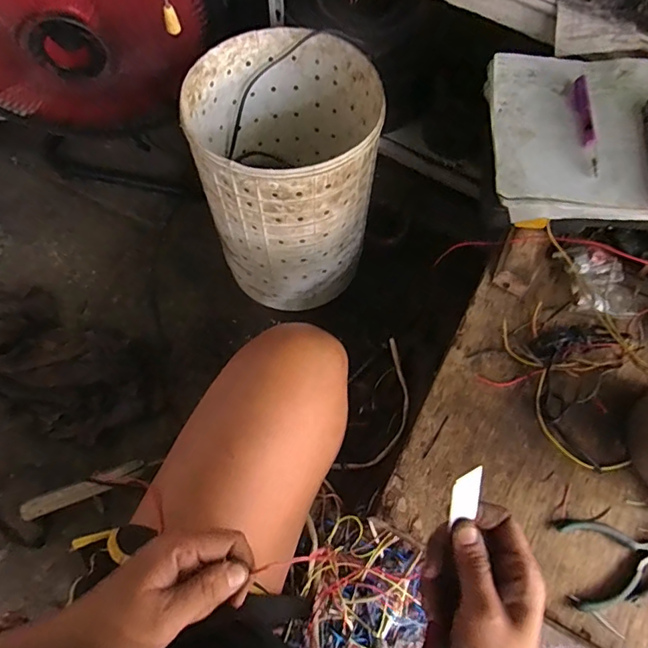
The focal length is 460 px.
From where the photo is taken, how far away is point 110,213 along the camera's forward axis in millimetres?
931

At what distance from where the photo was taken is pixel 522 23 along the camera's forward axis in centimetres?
64.1

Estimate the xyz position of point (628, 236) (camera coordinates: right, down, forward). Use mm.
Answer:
(366, -105, 556)

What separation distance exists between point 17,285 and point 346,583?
786 millimetres

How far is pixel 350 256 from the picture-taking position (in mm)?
753

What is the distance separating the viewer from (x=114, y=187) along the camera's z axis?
0.96 metres

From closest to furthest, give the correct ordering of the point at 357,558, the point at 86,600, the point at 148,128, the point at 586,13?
the point at 86,600
the point at 586,13
the point at 357,558
the point at 148,128

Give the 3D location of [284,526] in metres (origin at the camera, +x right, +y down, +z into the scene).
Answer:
(-0.040, 0.202, 0.460)

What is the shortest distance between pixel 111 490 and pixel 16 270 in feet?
1.56

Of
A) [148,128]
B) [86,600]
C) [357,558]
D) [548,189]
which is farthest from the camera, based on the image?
[148,128]

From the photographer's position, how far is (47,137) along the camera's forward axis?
3.294 ft

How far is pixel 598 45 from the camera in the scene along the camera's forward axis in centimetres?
58.6

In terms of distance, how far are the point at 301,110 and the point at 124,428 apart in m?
0.60

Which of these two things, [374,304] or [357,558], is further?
[374,304]

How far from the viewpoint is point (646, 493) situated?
46.9 cm

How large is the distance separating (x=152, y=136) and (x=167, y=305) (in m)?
0.33

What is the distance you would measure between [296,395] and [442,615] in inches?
8.78

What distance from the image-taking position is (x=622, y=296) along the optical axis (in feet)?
1.75

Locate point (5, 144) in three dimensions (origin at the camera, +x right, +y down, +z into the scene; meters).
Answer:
(-0.680, -0.383, 0.983)

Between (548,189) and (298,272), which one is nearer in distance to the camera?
(548,189)

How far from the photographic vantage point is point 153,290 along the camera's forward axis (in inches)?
34.75

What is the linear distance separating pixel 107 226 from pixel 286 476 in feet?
2.31

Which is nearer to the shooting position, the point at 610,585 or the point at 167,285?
the point at 610,585
